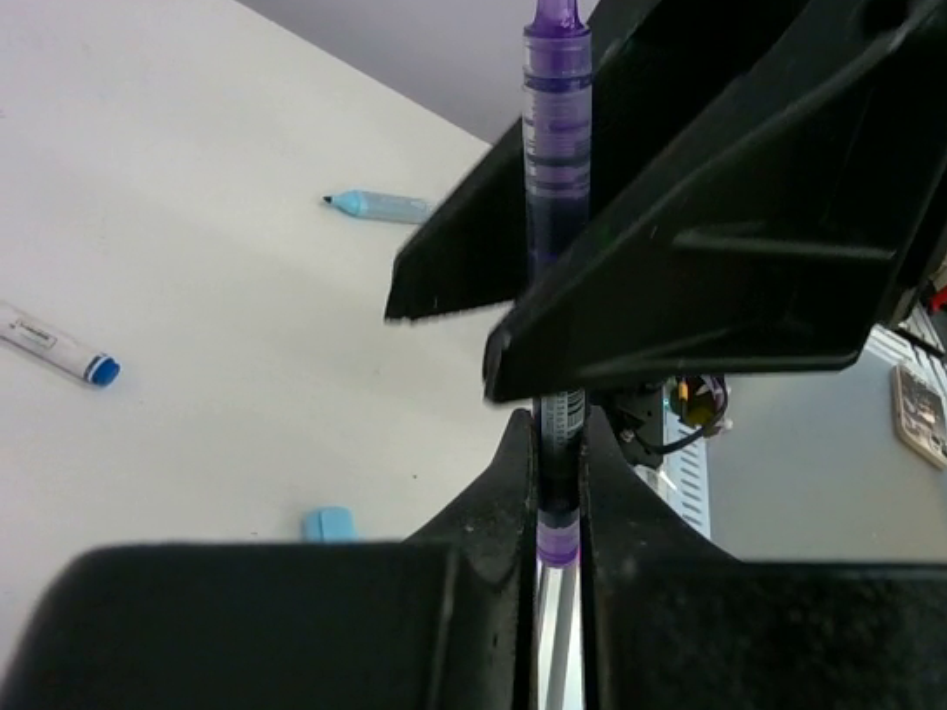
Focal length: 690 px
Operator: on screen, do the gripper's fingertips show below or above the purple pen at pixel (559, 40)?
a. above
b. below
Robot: b
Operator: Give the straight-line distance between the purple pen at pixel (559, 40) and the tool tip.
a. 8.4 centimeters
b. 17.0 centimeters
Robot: a
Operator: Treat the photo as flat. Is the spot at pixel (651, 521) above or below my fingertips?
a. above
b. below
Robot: b
